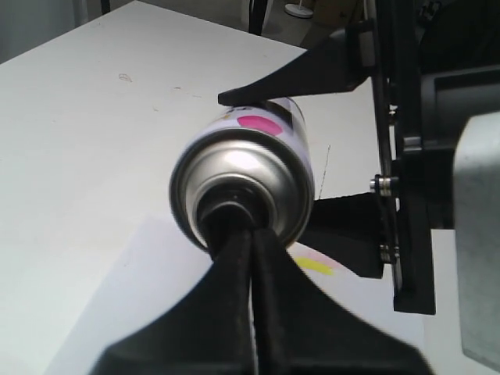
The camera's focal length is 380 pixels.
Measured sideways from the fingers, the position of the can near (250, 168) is 1 mm left.
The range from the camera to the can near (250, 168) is 149 mm.
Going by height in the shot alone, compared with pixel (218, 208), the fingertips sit lower.
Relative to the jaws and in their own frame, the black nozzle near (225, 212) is 10 mm left, 11 mm up and 19 mm forward.
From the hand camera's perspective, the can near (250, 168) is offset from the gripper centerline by 20 mm up.
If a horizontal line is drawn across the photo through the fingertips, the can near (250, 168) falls above it.
